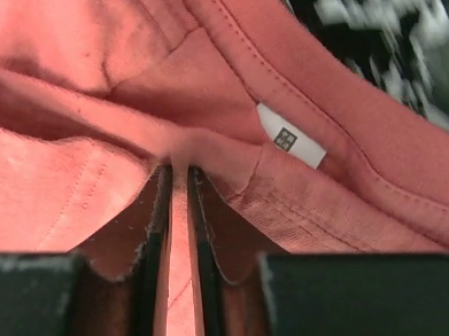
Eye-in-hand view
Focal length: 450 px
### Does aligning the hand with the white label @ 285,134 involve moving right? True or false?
True

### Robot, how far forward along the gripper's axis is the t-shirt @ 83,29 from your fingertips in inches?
0.9 in

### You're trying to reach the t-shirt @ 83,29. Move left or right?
Left

